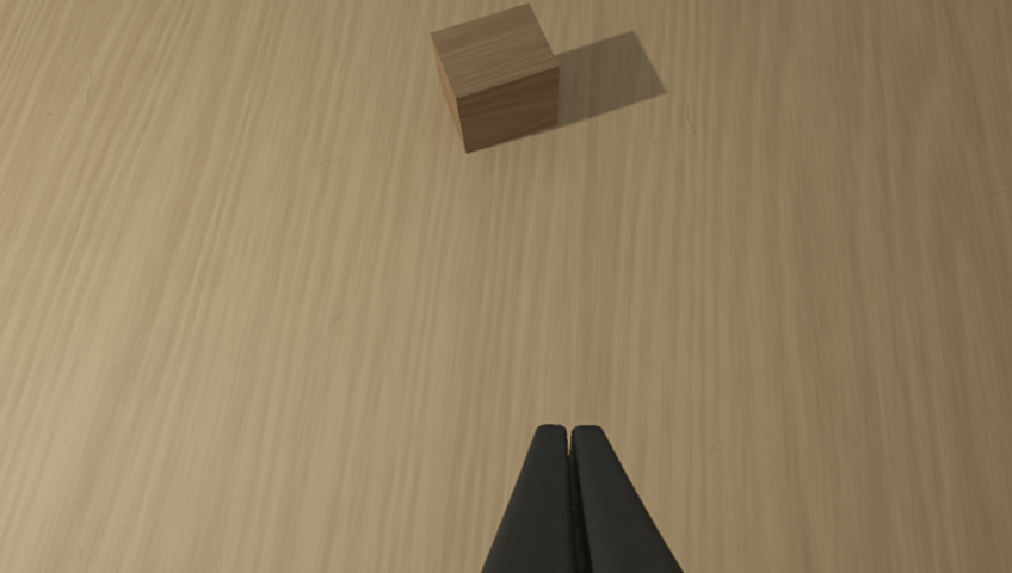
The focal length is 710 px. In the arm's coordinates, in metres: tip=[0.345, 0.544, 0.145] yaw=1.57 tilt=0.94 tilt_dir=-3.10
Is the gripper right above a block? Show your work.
Block: at (498, 76)
Where the gripper would land if it went straight down: (552, 530)
Gap right in the picture ≈ -0.026 m
Gap up in the picture ≈ 0.206 m
Picture right, in the arm's axes = (cos(yaw), sin(yaw)) = (cos(1.57), sin(1.57)) = (0.001, 1.000)
Picture up, in the arm's axes = (-sin(yaw), cos(yaw)) = (-1.000, 0.001)
Move = gap right * picture right + gap up * picture up = -0.026 * (0.001, 1.000) + 0.206 * (-1.000, 0.001) = (-0.206, -0.026) m
Goal = tip + move = (0.345, 0.544) + (-0.206, -0.026) = (0.139, 0.518) m
Length of the move = sqrt((-0.206)^2 + (-0.026)^2) = 0.208 m
Lined up (within 0.02 m)? 0.208 >= 0.02, so no
